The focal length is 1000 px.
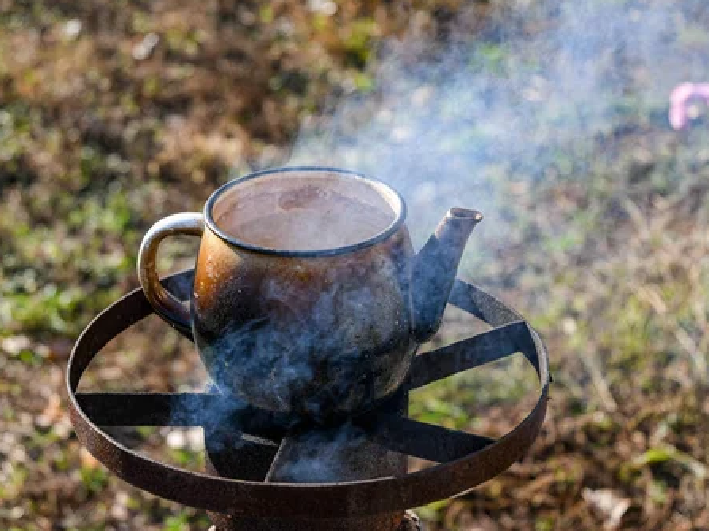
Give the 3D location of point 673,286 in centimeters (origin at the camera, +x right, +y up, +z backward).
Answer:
(116, -8, -364)

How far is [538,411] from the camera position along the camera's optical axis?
5.37 ft

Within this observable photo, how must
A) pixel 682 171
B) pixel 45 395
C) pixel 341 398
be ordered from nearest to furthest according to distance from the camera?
pixel 341 398 < pixel 45 395 < pixel 682 171

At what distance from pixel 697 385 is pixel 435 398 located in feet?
2.80

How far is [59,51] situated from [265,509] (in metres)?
4.53

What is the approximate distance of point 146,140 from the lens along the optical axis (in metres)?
4.86

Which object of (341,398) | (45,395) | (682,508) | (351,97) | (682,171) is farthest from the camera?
(351,97)

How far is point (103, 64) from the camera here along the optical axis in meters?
5.44

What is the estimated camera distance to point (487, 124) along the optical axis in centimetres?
487

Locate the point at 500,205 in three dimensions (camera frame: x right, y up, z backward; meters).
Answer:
(0.63, 0.26, -4.34)

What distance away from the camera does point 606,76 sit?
5.08 m

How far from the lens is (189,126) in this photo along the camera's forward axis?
16.3ft

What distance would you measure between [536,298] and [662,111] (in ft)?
4.85

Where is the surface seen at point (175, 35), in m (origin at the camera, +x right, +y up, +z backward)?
(-1.04, 1.33, -5.79)

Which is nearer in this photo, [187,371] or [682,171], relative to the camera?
[187,371]

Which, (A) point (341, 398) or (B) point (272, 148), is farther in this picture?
(B) point (272, 148)

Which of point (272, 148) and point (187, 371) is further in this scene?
point (272, 148)

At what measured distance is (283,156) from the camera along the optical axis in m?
4.70

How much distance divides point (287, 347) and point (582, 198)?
2956 mm

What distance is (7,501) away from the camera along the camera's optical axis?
3089 mm

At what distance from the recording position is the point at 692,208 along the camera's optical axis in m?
4.18

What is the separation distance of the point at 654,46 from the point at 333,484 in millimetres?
4391

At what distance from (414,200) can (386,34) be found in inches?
63.1
